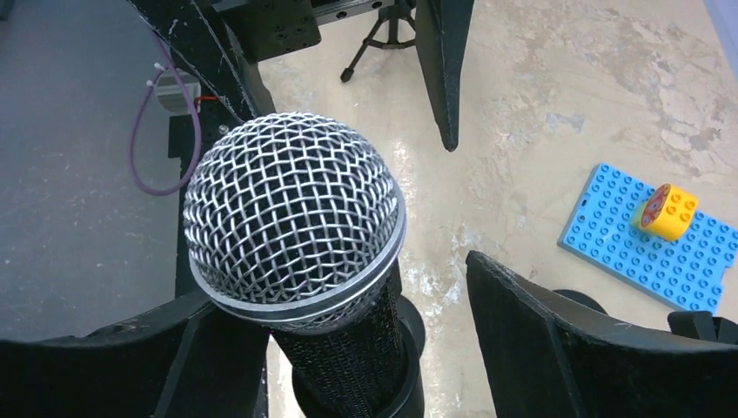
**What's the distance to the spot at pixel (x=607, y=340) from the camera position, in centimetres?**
6.6

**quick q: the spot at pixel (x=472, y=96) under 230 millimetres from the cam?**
no

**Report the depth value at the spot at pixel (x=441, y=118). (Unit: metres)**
0.196

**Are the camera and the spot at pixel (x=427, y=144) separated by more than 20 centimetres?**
yes

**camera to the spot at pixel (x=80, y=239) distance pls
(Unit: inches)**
19.7

